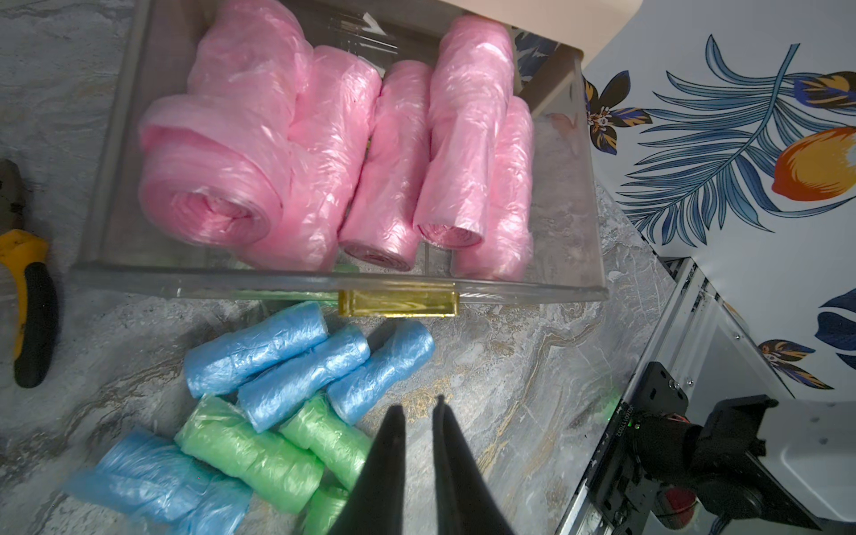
**Question:** Which of these is closer to the viewer: the green roll at pixel (281, 471) or the pink roll at pixel (474, 73)?
**Answer:** the pink roll

**Question:** Okay, and how long is the green roll at pixel (281, 471)? In cm, please.
**Answer:** approx. 10.4cm

**Question:** Edge to edge, how wide is the blue roll at pixel (221, 364)? In cm, please.
**Answer:** approx. 3.4cm

